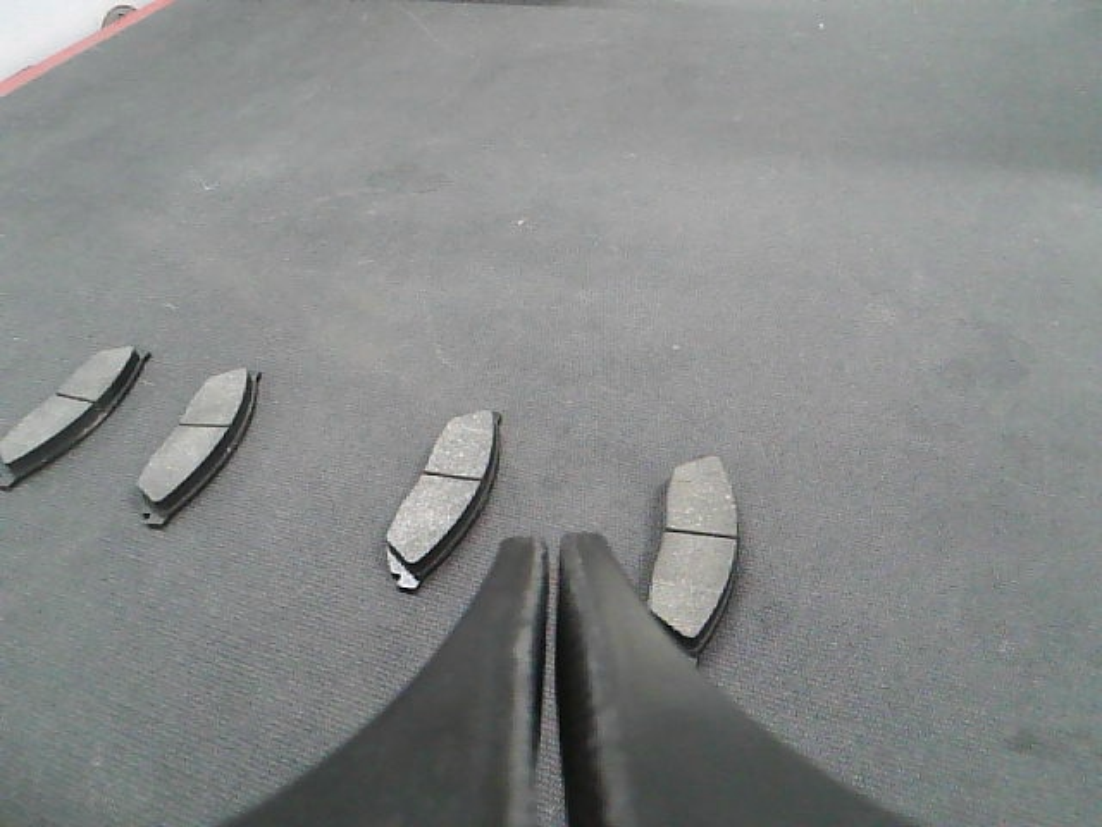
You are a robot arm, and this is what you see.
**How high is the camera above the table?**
338 mm

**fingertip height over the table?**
234 mm

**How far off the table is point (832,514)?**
0 mm

